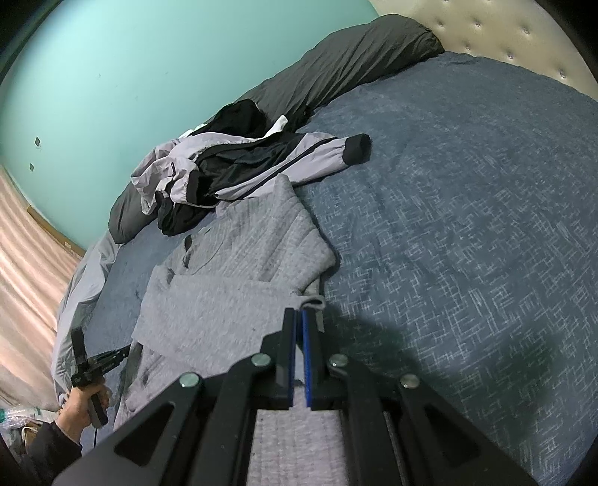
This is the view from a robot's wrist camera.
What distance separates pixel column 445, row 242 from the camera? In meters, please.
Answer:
0.204 m
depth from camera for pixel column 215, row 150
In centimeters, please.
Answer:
53.8 cm
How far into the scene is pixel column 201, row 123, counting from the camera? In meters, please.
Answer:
0.903 m
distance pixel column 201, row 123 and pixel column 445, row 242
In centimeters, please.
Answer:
112.6 cm
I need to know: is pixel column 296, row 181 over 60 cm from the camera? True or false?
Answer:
False
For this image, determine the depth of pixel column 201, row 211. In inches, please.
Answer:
22.7 in
